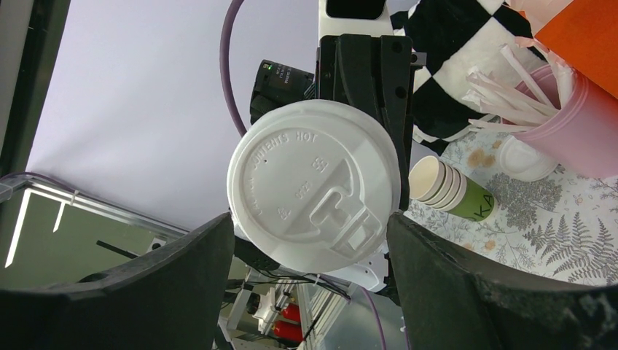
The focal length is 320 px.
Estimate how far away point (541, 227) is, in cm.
50.9
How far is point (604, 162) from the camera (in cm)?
43.2
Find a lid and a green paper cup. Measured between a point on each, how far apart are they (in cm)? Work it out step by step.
Lid: at (314, 181), depth ≈ 14.3 cm
Green paper cup: at (473, 205), depth ≈ 58.2 cm
Offset across the image ≈ 30.2 cm
Depth offset = 58.2 − 14.3 = 43.9 cm
Straight-line distance = √(offset across the image² + depth offset²) = √(30.2² + 43.9²) = 53.3 cm
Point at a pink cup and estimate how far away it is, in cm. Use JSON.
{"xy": [576, 138], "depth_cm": 41.1}
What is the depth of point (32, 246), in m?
2.550
